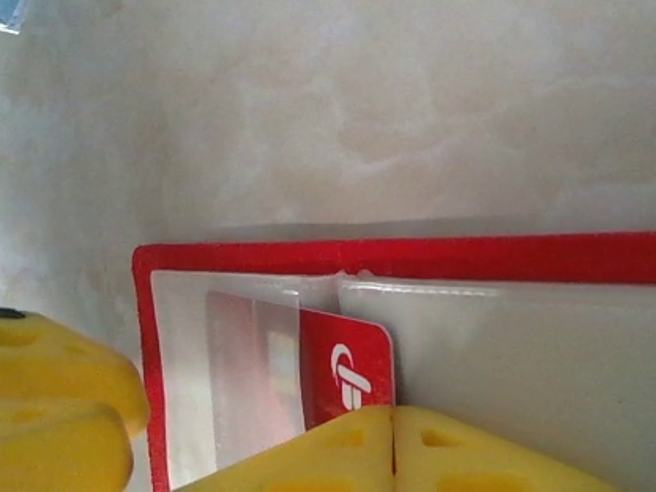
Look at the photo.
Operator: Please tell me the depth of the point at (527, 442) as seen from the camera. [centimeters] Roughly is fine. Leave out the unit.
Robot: 8
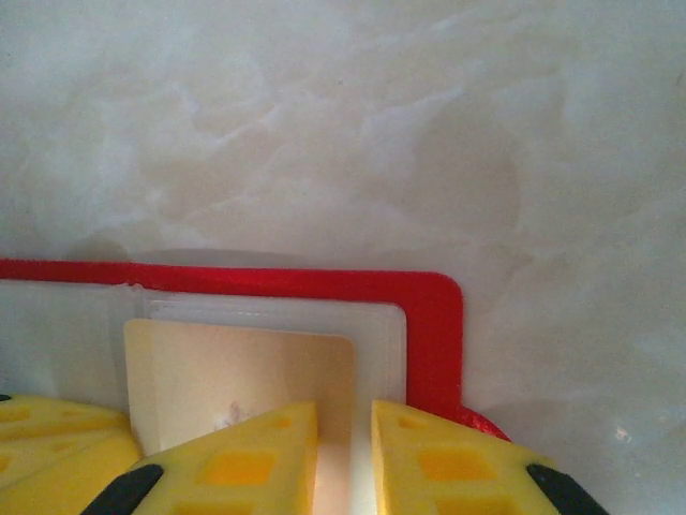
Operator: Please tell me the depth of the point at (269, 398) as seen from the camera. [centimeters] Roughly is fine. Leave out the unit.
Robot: 10
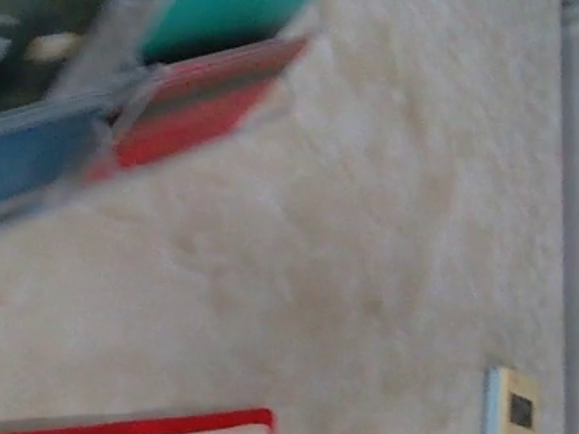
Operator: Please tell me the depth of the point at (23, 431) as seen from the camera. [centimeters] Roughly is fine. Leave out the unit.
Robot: 18
